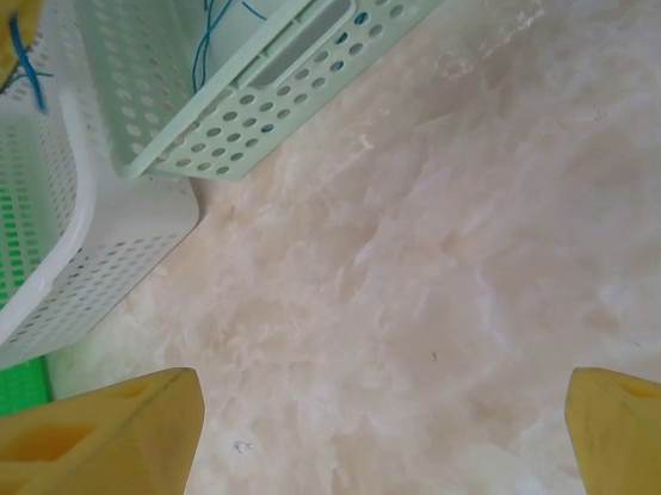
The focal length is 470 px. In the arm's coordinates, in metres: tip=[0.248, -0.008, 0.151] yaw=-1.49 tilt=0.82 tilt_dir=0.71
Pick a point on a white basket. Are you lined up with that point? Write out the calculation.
White basket: pixel (72, 245)
Spot straight below the gripper: (550, 337)
Gap right in the image ≈ -0.206 m
Gap up in the image ≈ 0.046 m
Image right, in the arm's axes = (cos(yaw), sin(yaw)) = (cos(-1.49), sin(-1.49)) = (0.081, -0.997)
Image up, in the arm's axes = (-sin(yaw), cos(yaw)) = (0.997, 0.081)
Move = gap right × image right + gap up × image up = -0.206 × (0.081, -0.997) + 0.046 × (0.997, 0.081) = (0.029, 0.209) m
Goal = tip + move = (0.248, -0.008) + (0.029, 0.209) = (0.277, 0.201) m
Distance to move = √(0.029² + 0.209²) = 0.211 m
Lined up (within 0.02 m)? 0.211 ≥ 0.02, so no
